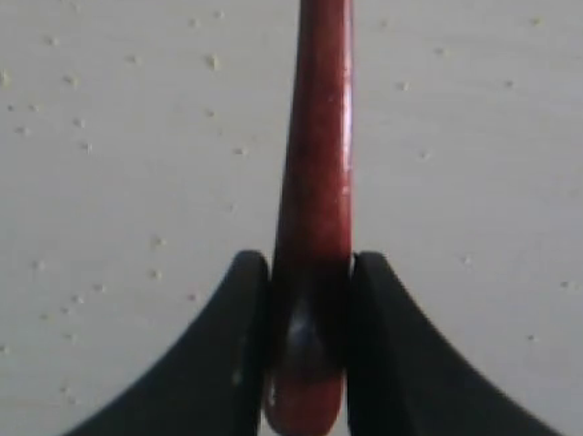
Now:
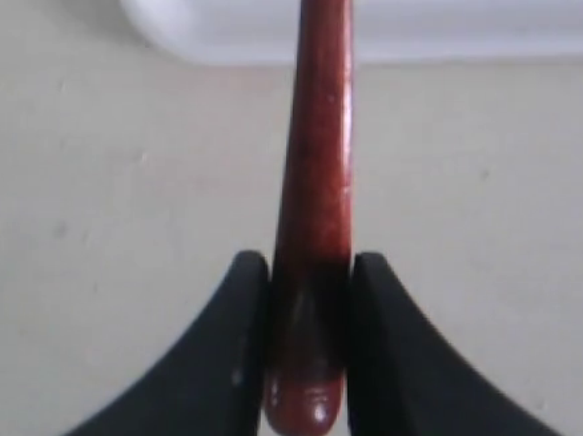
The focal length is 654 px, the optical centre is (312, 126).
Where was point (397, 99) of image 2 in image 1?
out of view
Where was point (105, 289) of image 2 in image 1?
out of view
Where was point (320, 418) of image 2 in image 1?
moved
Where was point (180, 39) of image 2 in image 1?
out of view
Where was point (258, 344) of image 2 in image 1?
on the gripper
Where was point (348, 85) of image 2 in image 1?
moved
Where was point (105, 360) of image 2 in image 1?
out of view
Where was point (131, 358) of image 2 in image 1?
out of view
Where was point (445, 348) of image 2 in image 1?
on the gripper
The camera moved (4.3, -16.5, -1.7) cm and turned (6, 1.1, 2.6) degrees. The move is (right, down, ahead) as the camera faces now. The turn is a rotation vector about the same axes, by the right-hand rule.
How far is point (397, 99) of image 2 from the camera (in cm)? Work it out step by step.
Same point in image 1: out of view, so can't triangulate
Estimated depth: about 23.0 cm
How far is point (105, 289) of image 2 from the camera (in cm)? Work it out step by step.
Same point in image 1: out of view, so can't triangulate
Estimated depth: about 22.2 cm
